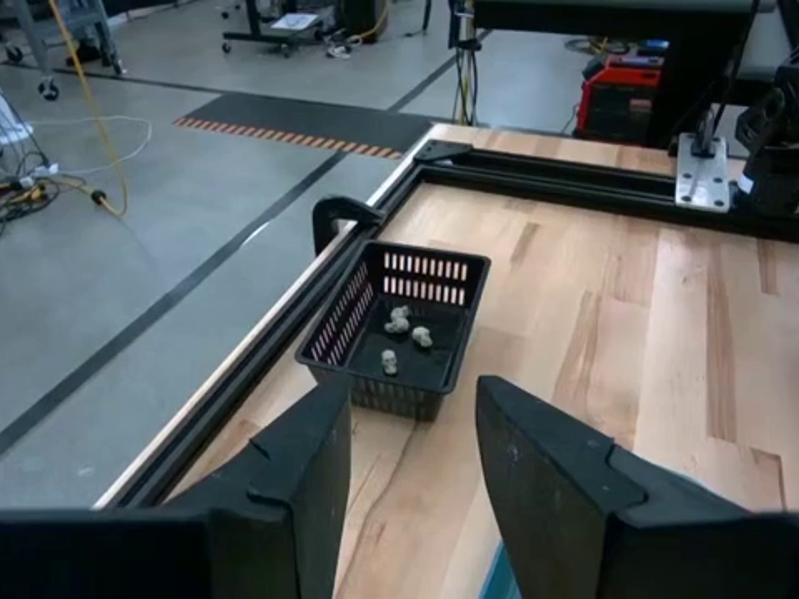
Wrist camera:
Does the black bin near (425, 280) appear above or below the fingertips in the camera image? above
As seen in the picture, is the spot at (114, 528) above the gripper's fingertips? no
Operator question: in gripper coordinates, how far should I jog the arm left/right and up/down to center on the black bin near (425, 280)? 4.0 cm to the right, then 8.6 cm down
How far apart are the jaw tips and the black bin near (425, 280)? 36.8 cm
